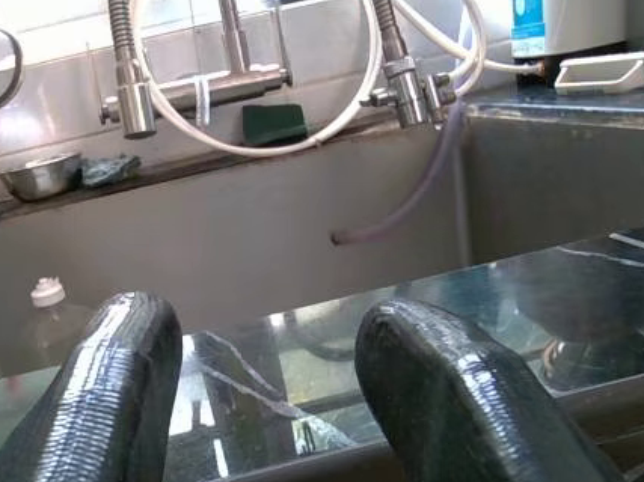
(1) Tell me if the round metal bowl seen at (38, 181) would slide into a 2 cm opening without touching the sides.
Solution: Nope.
